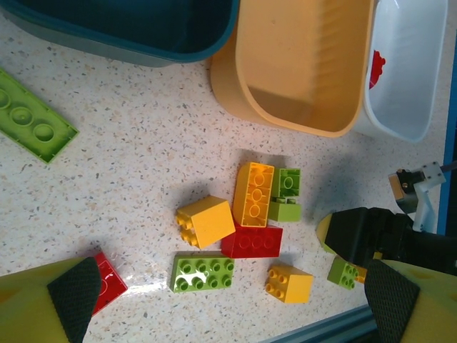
### Would the NumPy slice img[:, img.shape[1] // 2:] include the green lego at 29,121?
A. no
B. yes
A

### If the arm swaps the places of the yellow lego at 205,221 and the green lego at 29,121, which way does the yellow lego at 205,221 travel in the image, right or left?
A. right
B. left
B

### Which sideways direction, right or left, would bring the gripper nearer to the yellow brick at 289,284 as the camera sees it?
A. right
B. left
A

### From the camera's view, is it untrue that the yellow brick at 289,284 is not to the left of the yellow lego at 205,221?
A. no
B. yes
A

### If a loop walks image rows from top to bottom, which of the green lego at 29,121 or the yellow lego at 205,221 does it hit last?
A. the green lego
B. the yellow lego
B

